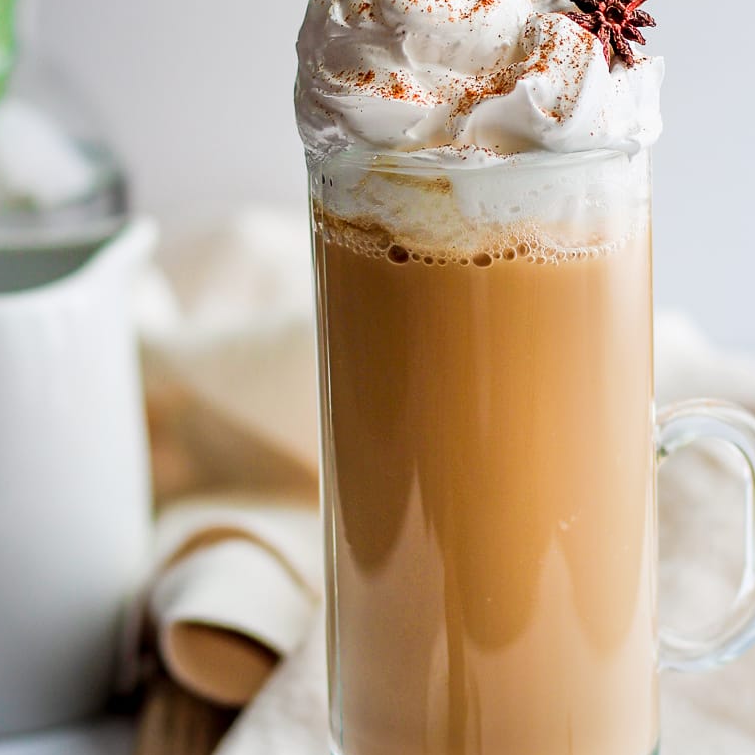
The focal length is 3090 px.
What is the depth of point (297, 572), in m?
0.76
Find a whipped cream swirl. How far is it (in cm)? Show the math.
Location: (462, 49)
Edge pixels: (306, 20), (656, 85)
Size in the image = √((656 − 306)² + (85 − 20)²) = 356 px
Actual size ≈ 6.4 cm
Depth = focal length × actual size / size in the image = 3090 × 6.4 / 356 = 55.6 cm
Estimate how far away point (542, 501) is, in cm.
58.0
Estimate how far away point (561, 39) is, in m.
0.55
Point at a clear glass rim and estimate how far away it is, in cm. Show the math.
Location: (460, 162)
Edge pixels: (308, 159), (643, 159)
Size in the image = 643 − 308 = 335 px
Actual size ≈ 6.0 cm
Depth = focal length × actual size / size in the image = 3090 × 6.0 / 335 = 55.3 cm
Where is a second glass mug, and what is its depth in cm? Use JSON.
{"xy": [503, 565], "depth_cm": 58.1}
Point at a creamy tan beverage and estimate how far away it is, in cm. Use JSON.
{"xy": [487, 364], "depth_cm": 57.0}
